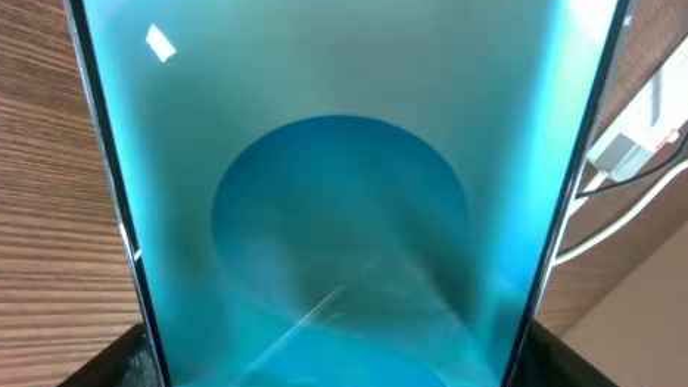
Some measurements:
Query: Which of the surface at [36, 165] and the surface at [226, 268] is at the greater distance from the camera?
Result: The surface at [36, 165] is further.
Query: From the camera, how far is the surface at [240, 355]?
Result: 9.0 cm, roughly.
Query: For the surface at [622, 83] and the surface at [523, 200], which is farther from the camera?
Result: The surface at [622, 83] is further away.
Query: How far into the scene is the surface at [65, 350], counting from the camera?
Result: 23.2 cm from the camera.
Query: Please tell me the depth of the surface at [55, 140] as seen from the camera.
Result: About 16.2 cm.
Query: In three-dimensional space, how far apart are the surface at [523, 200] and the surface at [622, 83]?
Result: It comes to 31.0 cm.
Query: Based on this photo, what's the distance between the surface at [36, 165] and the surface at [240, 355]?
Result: Roughly 12.1 cm in a straight line.
